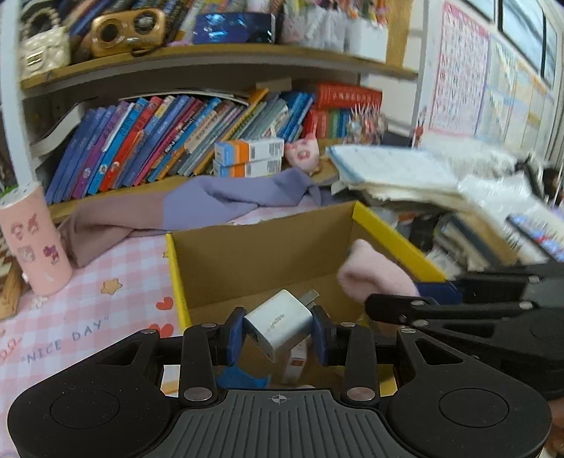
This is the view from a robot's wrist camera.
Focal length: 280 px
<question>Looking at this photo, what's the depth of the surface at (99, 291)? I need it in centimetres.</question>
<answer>33.7</answer>
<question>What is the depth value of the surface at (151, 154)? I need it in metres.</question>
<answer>0.533</answer>
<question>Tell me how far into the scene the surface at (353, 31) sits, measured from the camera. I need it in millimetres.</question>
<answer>478</answer>
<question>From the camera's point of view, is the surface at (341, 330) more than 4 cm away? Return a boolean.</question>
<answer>True</answer>
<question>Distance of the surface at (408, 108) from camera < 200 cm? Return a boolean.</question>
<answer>True</answer>
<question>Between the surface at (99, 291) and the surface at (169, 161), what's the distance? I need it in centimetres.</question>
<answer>32.8</answer>
